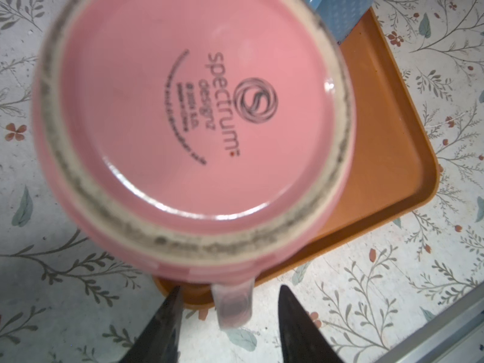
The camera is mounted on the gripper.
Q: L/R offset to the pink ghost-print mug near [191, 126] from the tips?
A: For the pink ghost-print mug near [191, 126]: 0.9 centimeters to the left.
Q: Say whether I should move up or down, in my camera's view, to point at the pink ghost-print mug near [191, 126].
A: Needs to go up.
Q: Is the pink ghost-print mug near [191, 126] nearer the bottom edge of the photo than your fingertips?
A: No.
